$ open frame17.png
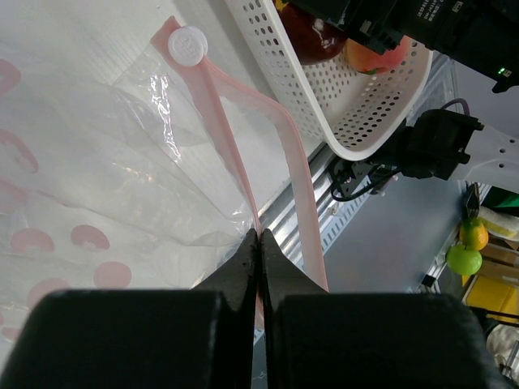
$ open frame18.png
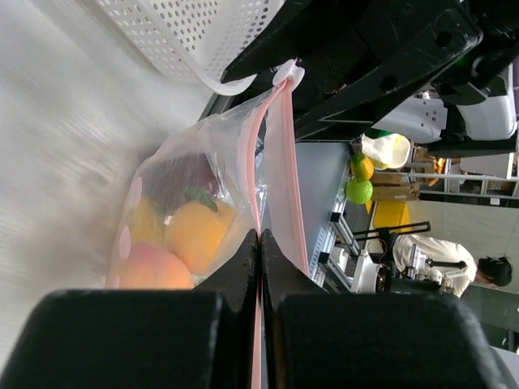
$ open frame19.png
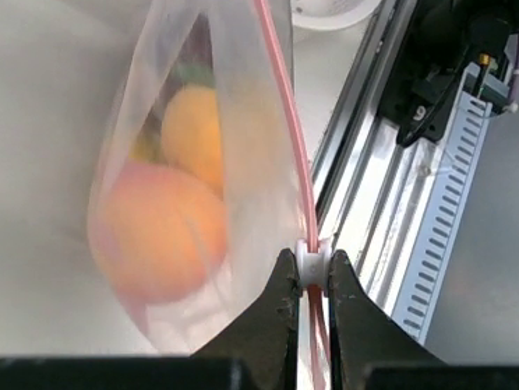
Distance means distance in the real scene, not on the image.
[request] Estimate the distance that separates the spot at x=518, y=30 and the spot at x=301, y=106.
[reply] 18.9 cm.
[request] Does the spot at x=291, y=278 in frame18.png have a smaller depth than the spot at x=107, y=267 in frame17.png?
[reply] Yes.
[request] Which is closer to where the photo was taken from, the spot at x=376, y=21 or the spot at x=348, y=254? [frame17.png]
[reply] The spot at x=376, y=21.
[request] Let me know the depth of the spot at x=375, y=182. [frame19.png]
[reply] 48.3 cm.
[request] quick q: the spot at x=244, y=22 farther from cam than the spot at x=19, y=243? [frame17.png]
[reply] Yes.
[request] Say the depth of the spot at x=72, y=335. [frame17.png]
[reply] 3.1 cm.
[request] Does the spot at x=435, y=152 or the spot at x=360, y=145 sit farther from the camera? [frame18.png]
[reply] The spot at x=360, y=145.
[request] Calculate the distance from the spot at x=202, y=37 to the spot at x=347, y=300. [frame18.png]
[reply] 46.3 cm.
